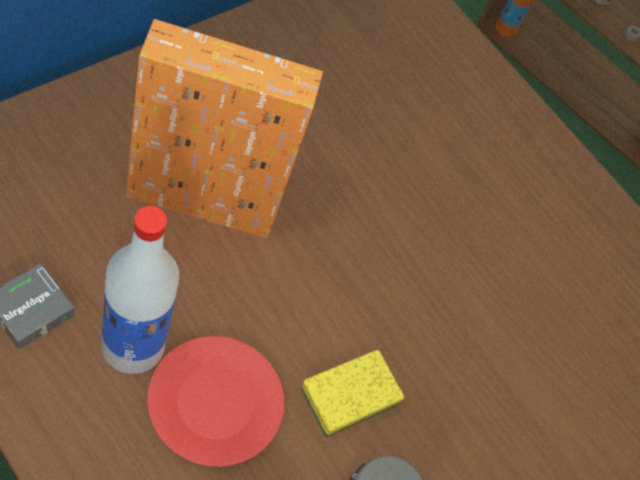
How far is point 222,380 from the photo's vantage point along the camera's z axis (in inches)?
47.25

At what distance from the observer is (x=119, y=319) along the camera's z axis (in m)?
1.06

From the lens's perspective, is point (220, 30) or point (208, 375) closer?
point (208, 375)

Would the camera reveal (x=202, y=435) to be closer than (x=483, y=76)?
Yes

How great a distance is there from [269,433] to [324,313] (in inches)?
7.27

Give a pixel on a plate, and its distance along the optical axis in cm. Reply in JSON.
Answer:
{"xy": [215, 401], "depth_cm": 118.5}

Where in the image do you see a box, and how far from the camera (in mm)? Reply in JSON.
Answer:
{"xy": [216, 127], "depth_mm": 1134}

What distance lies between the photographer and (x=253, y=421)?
118.1 cm

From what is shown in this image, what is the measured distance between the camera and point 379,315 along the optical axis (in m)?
1.30

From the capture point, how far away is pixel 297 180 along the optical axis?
137.2 cm

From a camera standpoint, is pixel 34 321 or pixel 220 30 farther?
pixel 220 30

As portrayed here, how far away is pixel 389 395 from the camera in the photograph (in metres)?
1.22

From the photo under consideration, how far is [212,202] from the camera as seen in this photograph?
1.27m

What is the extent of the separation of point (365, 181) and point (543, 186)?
0.27 meters

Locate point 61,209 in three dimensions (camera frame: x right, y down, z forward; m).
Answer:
(-0.332, -0.039, 1.271)

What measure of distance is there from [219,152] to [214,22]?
1.242ft

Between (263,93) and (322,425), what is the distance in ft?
1.33

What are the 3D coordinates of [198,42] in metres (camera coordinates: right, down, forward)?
(-0.133, -0.215, 1.081)

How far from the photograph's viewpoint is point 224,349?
1.21 m
